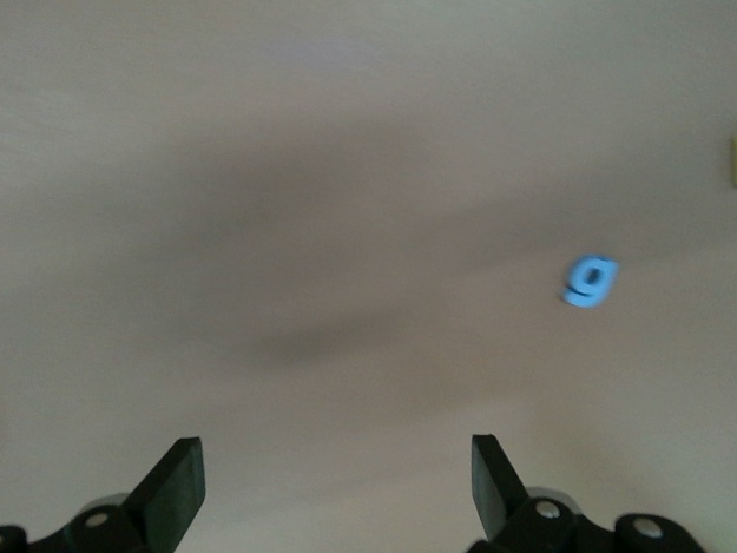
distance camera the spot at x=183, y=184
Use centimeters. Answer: 24.8 cm
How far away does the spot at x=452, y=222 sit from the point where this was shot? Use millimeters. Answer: 262 mm
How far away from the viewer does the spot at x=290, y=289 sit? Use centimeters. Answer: 27.6 cm
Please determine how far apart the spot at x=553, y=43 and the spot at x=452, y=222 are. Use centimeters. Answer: 10.2 cm
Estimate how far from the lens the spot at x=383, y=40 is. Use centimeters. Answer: 22.2 cm
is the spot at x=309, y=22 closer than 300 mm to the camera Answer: yes
